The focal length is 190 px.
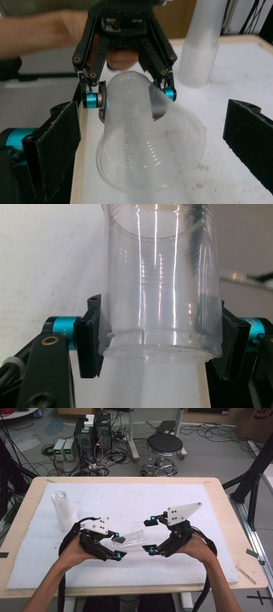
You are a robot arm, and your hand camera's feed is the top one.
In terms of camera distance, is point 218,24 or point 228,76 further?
point 228,76

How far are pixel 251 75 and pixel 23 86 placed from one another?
1.520 metres

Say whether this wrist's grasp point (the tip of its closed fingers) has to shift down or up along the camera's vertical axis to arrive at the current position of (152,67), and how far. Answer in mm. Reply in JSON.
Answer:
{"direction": "up", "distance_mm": 43}

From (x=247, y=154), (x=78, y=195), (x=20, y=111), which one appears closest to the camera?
(x=247, y=154)

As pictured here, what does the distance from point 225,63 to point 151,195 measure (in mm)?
397

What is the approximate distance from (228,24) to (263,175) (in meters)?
2.160

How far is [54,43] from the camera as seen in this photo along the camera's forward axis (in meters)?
0.312

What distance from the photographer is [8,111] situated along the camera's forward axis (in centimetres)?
124.1

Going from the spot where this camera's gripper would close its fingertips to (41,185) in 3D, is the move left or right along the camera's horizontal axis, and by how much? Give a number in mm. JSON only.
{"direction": "left", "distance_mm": 39}

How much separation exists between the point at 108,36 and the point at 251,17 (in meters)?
1.241

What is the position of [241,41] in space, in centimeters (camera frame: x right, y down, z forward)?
(33.0, -19.3, 59.0)

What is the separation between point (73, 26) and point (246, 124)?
26.4 centimetres

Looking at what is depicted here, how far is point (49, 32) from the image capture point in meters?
0.299

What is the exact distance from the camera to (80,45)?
18.1 centimetres

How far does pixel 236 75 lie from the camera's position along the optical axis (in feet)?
1.485

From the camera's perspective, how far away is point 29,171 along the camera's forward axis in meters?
0.062

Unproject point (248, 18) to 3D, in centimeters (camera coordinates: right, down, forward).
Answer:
(66.8, -50.1, 111.3)

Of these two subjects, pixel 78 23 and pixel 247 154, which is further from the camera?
pixel 78 23

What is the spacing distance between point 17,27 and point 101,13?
0.203 m

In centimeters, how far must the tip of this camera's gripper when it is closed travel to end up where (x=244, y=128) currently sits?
5.1

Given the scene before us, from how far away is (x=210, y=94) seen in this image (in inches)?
15.77

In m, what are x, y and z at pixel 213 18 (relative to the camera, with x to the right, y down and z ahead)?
(0.133, -0.145, 0.321)

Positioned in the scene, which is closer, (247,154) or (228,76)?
(247,154)

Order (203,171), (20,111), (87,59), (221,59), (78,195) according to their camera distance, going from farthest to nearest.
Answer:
(20,111)
(221,59)
(203,171)
(78,195)
(87,59)

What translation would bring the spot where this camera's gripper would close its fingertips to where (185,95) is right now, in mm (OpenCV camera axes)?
(98, -20, 283)

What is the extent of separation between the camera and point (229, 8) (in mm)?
1776

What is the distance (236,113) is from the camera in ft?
0.293
